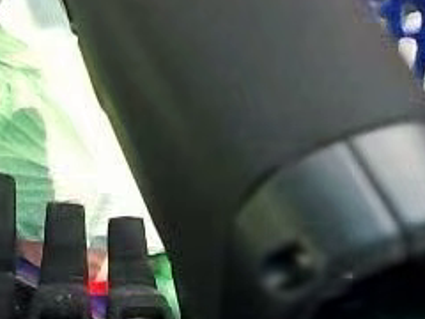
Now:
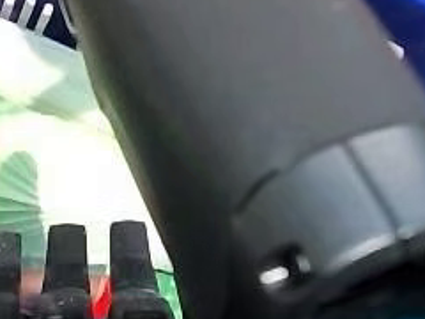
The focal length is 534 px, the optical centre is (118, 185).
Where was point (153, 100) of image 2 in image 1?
on the gripper
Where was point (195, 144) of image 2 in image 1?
on the gripper
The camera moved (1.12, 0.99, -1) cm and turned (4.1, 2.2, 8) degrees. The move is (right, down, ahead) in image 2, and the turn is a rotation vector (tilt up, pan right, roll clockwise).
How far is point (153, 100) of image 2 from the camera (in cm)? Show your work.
In image 1: it moves with the camera, so can't triangulate
Estimated depth: about 6.6 cm
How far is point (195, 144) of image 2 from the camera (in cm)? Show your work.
In image 1: it moves with the camera, so can't triangulate
Estimated depth: about 6.0 cm
